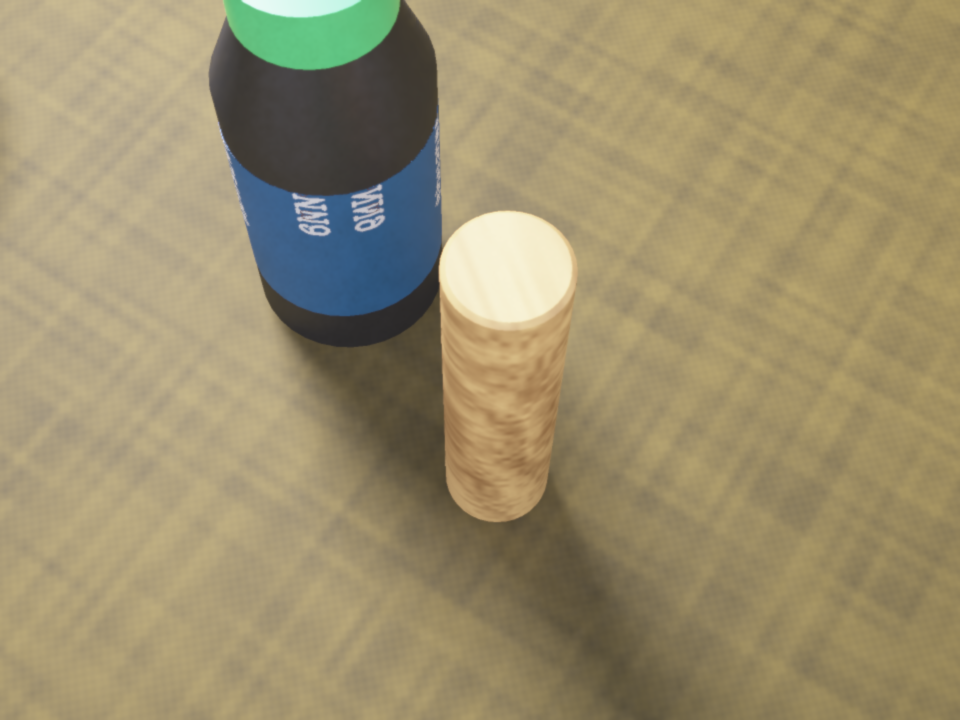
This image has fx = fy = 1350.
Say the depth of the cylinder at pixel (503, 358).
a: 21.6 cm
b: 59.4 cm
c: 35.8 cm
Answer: a
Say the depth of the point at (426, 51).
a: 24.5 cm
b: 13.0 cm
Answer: a
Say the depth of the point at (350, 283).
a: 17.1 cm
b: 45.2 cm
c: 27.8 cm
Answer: c
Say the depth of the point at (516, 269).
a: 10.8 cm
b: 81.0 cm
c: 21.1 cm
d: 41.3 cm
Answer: c
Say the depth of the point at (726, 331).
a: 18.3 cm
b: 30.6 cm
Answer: b
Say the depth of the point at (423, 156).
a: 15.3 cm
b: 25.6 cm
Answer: b
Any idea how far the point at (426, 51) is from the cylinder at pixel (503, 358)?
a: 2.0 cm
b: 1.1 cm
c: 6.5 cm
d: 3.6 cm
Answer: c
